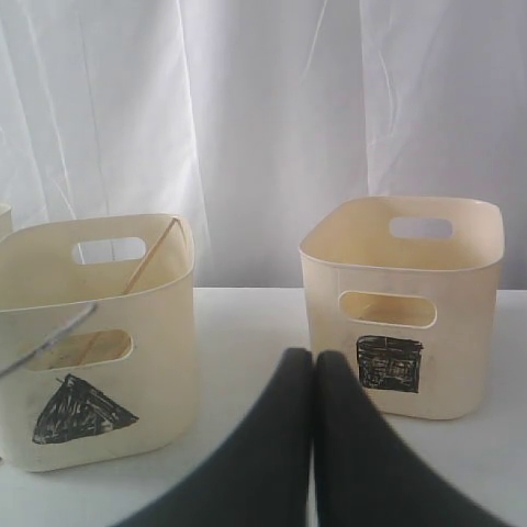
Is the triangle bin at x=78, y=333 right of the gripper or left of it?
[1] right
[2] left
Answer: 2
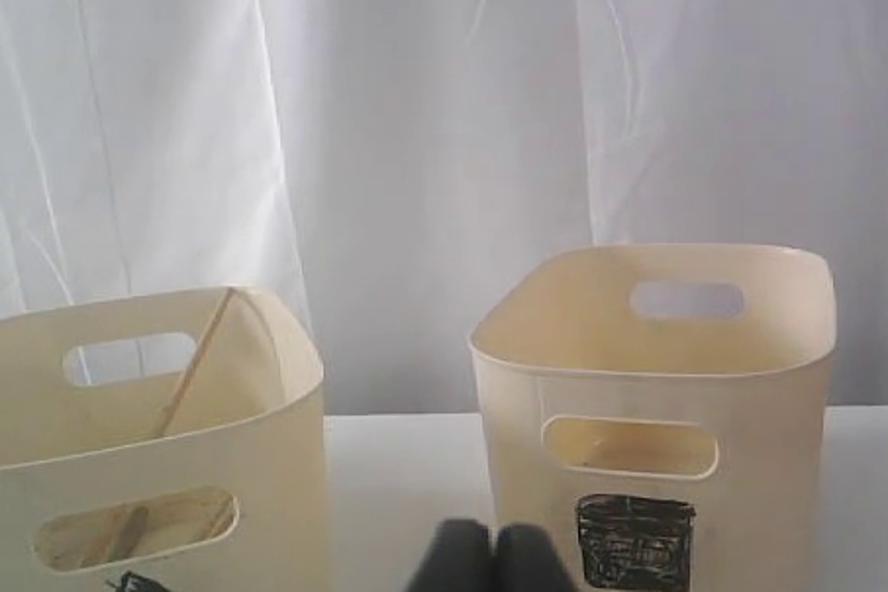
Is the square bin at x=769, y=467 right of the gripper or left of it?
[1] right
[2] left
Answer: 1
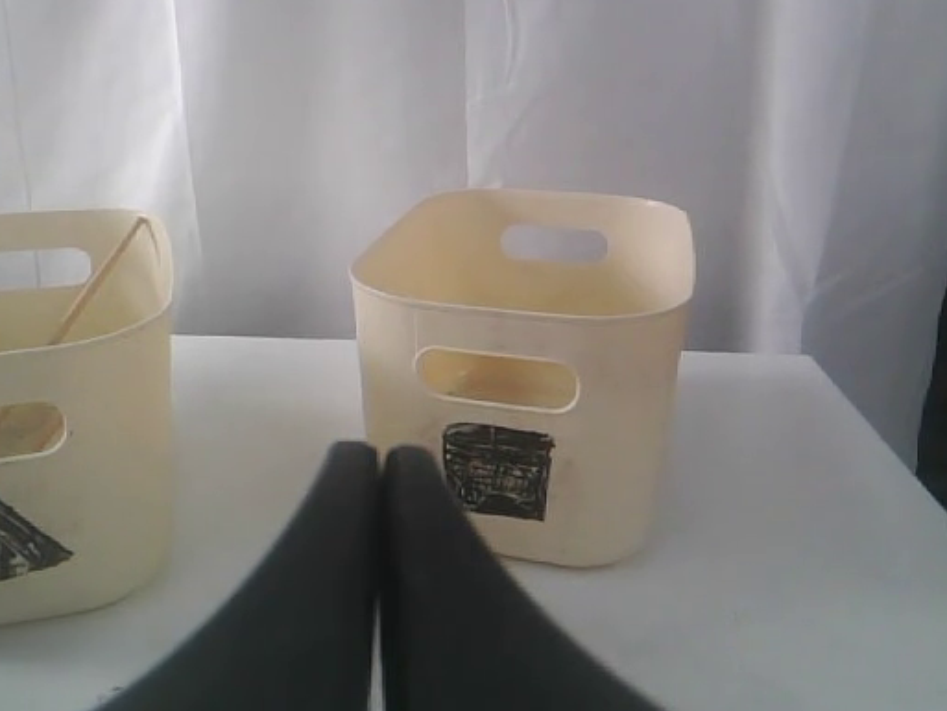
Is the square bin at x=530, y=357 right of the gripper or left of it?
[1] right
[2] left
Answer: 1
